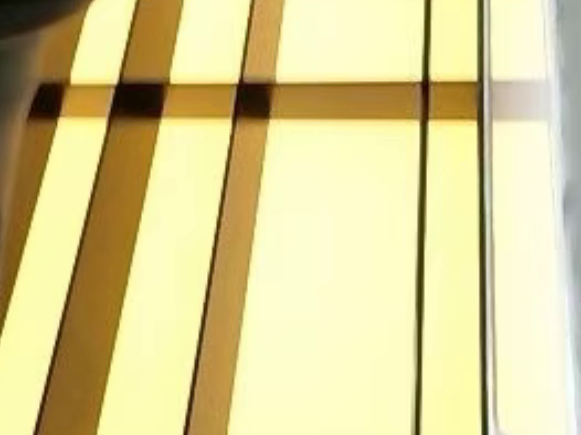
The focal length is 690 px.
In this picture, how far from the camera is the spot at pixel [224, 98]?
~89.1 centimeters
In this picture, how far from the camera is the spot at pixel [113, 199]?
~89.4 centimeters
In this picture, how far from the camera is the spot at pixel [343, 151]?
~86.9 centimeters
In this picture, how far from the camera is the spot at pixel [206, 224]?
~87.1 centimeters
